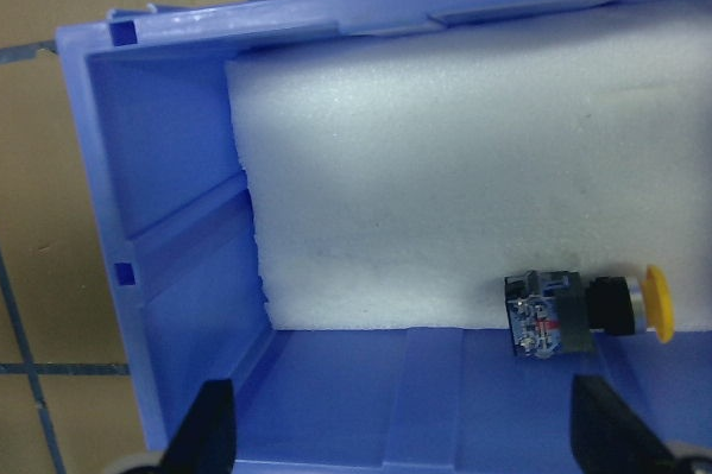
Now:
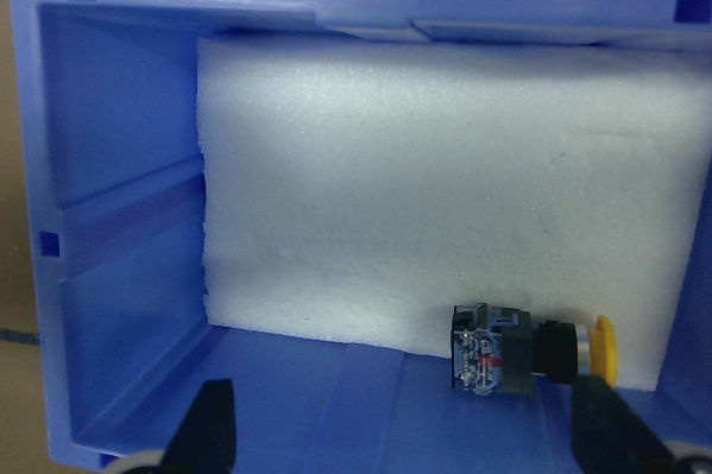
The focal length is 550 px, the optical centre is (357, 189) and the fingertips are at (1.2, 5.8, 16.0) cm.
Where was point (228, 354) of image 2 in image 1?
[297, 355]
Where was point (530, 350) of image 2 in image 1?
[585, 309]
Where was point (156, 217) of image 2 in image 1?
[213, 236]
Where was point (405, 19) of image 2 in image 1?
[422, 14]
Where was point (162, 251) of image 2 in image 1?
[222, 266]
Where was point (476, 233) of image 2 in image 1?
[514, 204]
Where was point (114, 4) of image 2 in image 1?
[154, 44]
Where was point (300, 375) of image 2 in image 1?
[368, 365]
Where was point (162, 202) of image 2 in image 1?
[215, 221]
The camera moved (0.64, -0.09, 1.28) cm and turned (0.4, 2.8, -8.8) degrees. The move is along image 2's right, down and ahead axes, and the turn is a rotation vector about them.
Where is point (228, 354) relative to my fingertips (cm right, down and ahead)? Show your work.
In image 1: (297, 355)
Lens distortion: small
Without the rotation = (297, 355) rotated by (-0.4, -2.8, 8.8) degrees = (244, 347)
Disparity in x = 244 − 228 = 16 px
Pixels from centre = 244 − 357 = -113 px
Depth = (focal length × move right − pixels from centre × move ahead) ÷ disparity = (550 × 0.64 − (-113) × 1.28) ÷ 16 = (352 − (-144.64)) ÷ 16 = 496.64 ÷ 16 = 31.0 cm
Right of the camera = (x − centre x) × depth ÷ focal length = (228 − 357) × 31.0 ÷ 550 = -7.3 cm
Down from the camera = (y − centre y) × depth ÷ focal length = (354 − 189) × 31.0 ÷ 550 = 9.3 cm
Offset = (right, down, depth) − fingertips = (-7.3, 9.3, 31.0) − (1.2, 5.8, 16.0) = (-8.5, 3.5, 15.0) cm
Between the fingers? no
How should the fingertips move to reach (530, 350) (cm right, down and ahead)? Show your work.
In image 1: (585, 309)
Lens distortion: small
Without the rotation = (585, 309) rotated by (-0.4, -2.8, 8.8) degrees = (534, 342)
Disparity in y = 342 − 350 = -8 px, too small to triangulate
Depth ≈ 26.8 cm
Right of the camera = (x − centre x) × depth ÷ focal length = (530 − 357) × 26.8 ÷ 550 = 8.4 cm
Down from the camera = (y − centre y) × depth ÷ focal length = (350 − 189) × 26.8 ÷ 550 = 7.8 cm
Offset = (right, down, depth) − fingertips = (8.4, 7.8, 26.8) − (1.2, 5.8, 16.0) = (7.2, 2.0, 10.8) cm
Between the fingers? no
